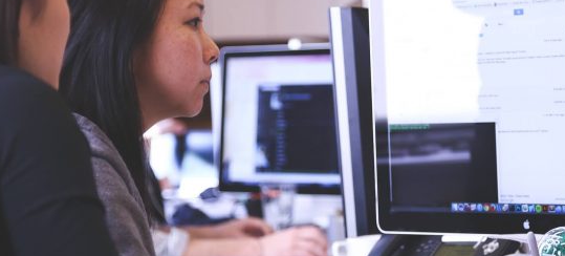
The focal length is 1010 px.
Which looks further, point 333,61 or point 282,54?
point 282,54

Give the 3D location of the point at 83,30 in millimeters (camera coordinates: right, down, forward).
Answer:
(-267, -130, 1350)

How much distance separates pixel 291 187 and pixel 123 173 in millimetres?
1464

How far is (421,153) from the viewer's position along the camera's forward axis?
4.37ft

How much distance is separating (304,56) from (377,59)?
1201 mm

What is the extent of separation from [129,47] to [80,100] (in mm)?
101

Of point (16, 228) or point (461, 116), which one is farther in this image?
point (461, 116)

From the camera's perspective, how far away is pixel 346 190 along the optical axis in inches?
58.0

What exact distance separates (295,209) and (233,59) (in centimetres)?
66

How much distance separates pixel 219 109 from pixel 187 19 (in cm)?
122

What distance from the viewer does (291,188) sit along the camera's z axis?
261 centimetres

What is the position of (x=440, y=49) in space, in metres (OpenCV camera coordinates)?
(0.20, -0.10, 1.31)

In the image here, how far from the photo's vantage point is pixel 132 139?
138 centimetres

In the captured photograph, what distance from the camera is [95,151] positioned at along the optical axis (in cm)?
112

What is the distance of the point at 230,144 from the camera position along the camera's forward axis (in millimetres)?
2575

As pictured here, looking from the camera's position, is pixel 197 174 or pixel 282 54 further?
pixel 197 174

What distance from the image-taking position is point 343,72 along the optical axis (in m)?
1.45

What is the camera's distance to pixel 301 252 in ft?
7.60

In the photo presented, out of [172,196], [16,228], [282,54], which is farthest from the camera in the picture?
[172,196]

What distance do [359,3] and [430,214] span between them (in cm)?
101

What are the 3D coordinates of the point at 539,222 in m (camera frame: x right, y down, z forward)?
(0.32, 0.12, 1.25)

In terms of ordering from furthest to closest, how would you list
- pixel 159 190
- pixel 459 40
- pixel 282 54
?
1. pixel 282 54
2. pixel 159 190
3. pixel 459 40

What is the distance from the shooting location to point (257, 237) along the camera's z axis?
257 cm
